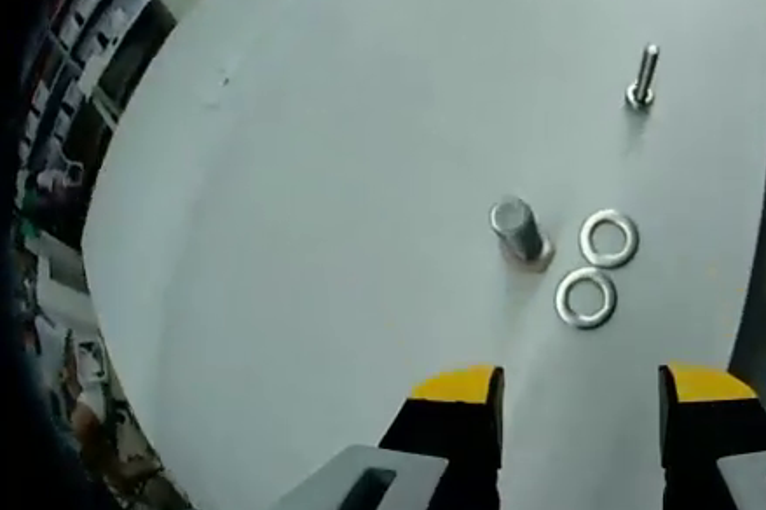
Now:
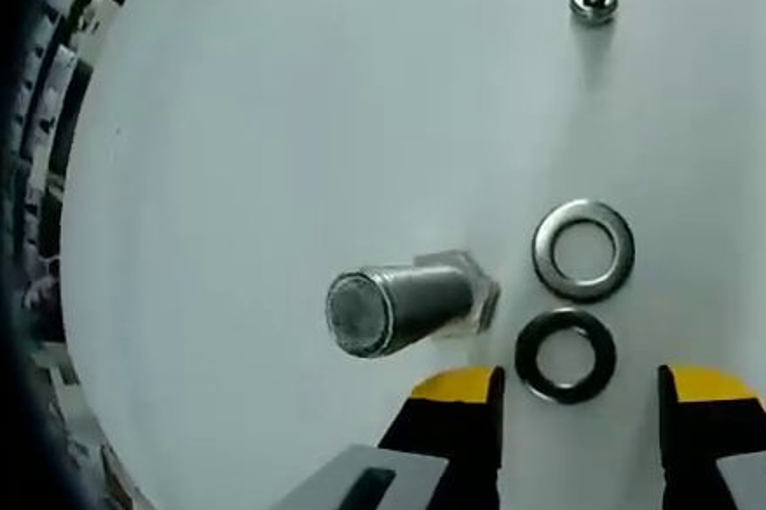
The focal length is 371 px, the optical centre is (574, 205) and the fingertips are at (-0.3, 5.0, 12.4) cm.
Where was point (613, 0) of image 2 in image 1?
[651, 99]
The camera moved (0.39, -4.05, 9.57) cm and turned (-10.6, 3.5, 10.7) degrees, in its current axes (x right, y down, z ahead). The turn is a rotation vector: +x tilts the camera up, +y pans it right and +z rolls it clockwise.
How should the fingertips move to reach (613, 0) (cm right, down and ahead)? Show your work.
Match in image 1: (651, 99)
Lens distortion: too large to triangulate
Depth ≈ 13.8 cm
Right of the camera ≈ 1.6 cm
Down from the camera ≈ -8.5 cm
Offset = (right, down, depth) - fingertips = (1.6, -8.5, 13.8) - (-0.3, 5.0, 12.4) = (1.9, -13.5, 1.4) cm
Between the fingers? no
